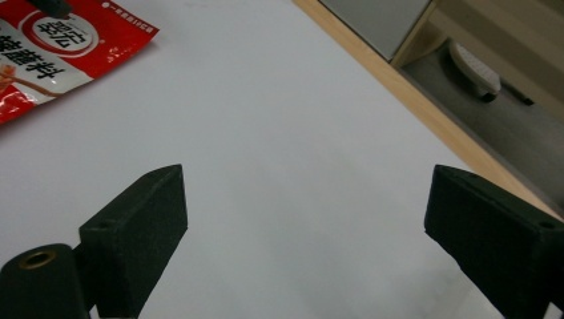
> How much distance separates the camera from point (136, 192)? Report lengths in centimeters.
7.6 centimeters
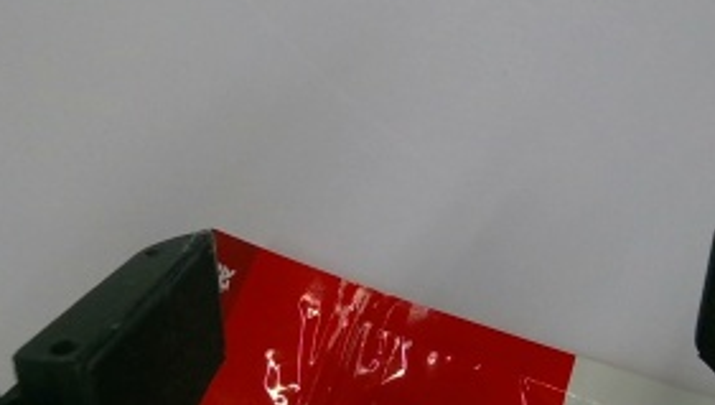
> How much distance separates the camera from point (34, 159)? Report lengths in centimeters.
19.9 centimeters
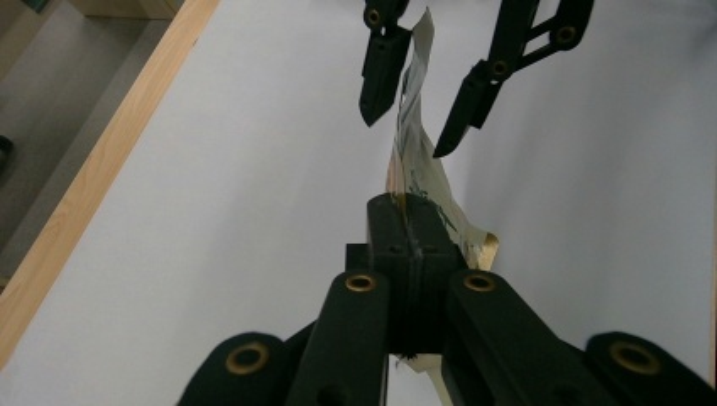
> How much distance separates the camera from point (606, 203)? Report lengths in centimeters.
24.9 centimeters
